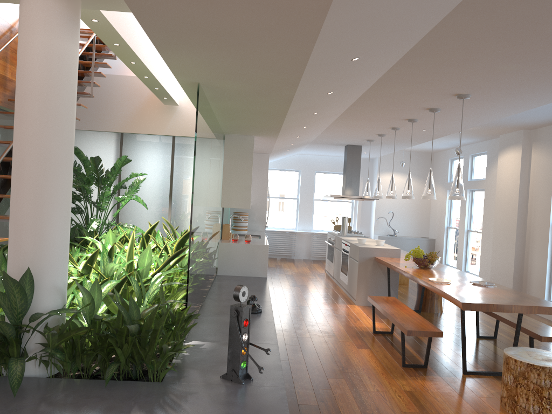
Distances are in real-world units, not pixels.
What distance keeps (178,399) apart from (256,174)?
6624mm

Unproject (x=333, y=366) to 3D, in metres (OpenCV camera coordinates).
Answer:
(0.51, 1.41, 4.23)

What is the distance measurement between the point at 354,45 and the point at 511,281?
596 centimetres

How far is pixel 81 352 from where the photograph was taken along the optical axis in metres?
2.71

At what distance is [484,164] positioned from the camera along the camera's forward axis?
885cm

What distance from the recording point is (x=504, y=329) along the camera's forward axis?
588 centimetres

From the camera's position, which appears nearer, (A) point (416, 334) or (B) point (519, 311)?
(B) point (519, 311)

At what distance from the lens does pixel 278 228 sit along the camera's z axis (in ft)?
38.3

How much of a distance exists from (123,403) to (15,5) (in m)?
4.83

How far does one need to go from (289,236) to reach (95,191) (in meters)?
5.55

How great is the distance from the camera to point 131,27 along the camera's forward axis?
421 cm

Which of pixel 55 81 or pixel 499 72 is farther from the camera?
pixel 499 72

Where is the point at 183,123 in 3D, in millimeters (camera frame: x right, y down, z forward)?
(-1352, -1211, 6951)

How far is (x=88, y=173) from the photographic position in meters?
5.84

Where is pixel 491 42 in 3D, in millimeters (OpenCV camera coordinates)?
(1373, -1047, 3049)

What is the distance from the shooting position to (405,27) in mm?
2665

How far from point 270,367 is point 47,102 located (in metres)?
2.08

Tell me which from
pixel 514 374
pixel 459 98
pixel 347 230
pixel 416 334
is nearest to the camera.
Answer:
pixel 514 374

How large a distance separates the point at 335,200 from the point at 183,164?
18.0ft

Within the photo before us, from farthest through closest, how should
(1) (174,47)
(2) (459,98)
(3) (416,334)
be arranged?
(2) (459,98) > (3) (416,334) > (1) (174,47)

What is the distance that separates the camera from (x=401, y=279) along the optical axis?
8.73 meters

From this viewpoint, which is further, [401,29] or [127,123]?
[127,123]

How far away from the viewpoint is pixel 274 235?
11582 millimetres
